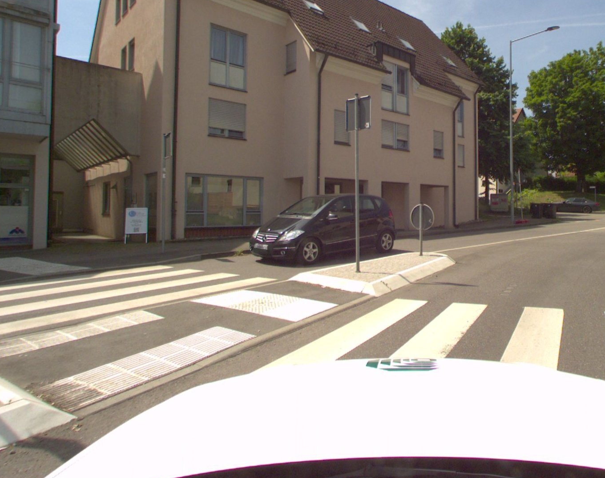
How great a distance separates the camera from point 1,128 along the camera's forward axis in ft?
39.3

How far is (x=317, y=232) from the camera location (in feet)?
32.7

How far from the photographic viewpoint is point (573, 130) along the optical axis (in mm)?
39653

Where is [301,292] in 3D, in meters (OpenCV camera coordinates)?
(0.06, 0.79, 6.95)

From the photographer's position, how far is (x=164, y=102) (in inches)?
608

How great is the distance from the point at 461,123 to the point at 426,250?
1626cm

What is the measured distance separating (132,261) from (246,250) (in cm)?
258

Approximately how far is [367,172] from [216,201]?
6098 millimetres

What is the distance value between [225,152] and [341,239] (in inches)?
314

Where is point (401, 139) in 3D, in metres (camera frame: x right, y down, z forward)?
(4.65, -4.57, 19.28)

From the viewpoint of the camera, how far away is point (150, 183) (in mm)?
16988

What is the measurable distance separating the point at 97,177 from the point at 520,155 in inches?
958

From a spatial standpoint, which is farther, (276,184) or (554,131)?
(554,131)

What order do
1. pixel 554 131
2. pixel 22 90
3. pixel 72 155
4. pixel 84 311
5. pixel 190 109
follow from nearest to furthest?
pixel 84 311 < pixel 22 90 < pixel 190 109 < pixel 72 155 < pixel 554 131

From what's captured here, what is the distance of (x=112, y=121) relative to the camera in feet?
55.2

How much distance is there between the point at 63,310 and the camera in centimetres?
667

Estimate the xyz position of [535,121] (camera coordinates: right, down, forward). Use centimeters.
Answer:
(2582, -1274, 4269)

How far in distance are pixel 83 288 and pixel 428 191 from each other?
60.6 feet

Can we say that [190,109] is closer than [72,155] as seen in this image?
Yes

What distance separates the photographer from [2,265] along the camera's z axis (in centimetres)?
1082

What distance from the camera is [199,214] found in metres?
16.5

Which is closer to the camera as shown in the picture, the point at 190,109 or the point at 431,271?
the point at 431,271

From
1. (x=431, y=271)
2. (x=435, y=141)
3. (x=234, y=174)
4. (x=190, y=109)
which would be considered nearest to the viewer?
(x=431, y=271)
